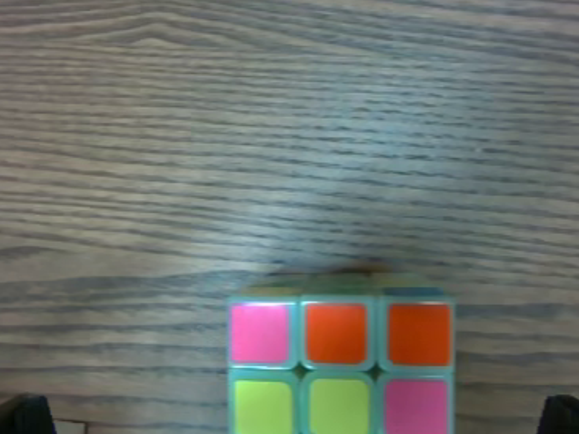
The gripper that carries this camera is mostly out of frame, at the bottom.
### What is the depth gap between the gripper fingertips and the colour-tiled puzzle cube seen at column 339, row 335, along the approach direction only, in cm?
About 3.2 cm

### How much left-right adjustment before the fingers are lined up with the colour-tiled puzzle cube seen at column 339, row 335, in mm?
Right: 13 mm

